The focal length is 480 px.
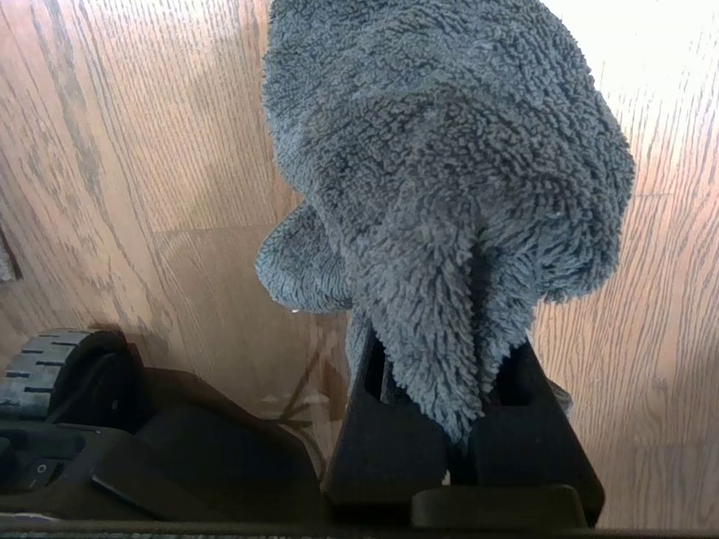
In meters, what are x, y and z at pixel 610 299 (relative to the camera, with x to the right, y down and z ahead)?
(0.270, 0.032, 0.501)

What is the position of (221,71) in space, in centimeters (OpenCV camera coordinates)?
(-11.9, -17.2, 43.0)

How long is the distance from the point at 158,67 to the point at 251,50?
8.3cm

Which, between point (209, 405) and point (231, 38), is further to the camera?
point (209, 405)

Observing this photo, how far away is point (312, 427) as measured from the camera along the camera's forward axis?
576 mm

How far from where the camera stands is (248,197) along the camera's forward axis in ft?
1.56

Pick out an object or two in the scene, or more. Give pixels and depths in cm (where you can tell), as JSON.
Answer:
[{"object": "fuzzy grey cloth", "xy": [439, 150]}, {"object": "wheel", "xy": [35, 367], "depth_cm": 45.3}]

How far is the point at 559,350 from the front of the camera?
20.84 inches

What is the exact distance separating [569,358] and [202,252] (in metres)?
0.41

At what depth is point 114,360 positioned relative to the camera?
1.702 ft

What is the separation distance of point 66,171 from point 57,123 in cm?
4.4

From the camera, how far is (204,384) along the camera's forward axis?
0.57 metres

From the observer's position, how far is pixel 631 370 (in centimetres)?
53.6

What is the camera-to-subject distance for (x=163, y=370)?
0.56 metres

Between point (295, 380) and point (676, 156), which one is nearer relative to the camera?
point (676, 156)

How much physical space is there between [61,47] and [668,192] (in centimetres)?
57.1

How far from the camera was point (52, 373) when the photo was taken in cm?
44.9

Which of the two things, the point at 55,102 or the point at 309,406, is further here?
the point at 309,406
